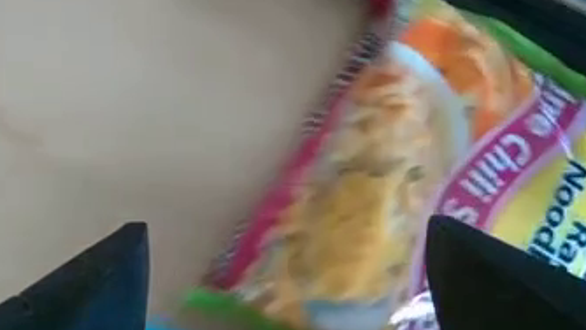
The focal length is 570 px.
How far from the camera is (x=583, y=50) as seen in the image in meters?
0.217

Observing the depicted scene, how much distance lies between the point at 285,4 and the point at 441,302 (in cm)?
14.4

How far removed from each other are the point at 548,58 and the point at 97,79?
6.13 inches

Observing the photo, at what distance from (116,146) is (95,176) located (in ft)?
0.042

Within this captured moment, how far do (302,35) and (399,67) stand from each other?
1.75 inches

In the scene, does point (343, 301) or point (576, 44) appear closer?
point (343, 301)

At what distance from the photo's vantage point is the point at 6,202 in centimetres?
18.5

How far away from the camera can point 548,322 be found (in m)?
0.075

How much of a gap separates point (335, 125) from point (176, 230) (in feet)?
0.216

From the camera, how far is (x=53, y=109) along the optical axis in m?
0.192

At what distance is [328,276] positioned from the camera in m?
0.175

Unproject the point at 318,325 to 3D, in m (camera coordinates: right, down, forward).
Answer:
(0.007, 0.048, 0.173)

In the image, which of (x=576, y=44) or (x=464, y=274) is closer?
(x=464, y=274)

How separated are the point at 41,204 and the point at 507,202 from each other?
0.503ft

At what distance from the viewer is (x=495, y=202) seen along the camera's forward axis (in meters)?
0.186

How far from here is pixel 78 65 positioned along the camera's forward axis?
7.72 inches

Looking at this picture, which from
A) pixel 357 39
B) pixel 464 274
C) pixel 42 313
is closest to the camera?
pixel 42 313

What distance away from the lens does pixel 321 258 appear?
0.176 metres

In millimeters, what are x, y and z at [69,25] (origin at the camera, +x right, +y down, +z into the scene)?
(-81, -50, 197)

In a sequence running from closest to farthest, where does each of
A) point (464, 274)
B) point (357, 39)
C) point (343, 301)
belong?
1. point (464, 274)
2. point (343, 301)
3. point (357, 39)

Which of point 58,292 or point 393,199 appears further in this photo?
point 393,199

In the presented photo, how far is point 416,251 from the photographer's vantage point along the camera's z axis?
17.9cm

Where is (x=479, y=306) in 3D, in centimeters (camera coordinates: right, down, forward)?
(2.8, 2.1, 9.0)
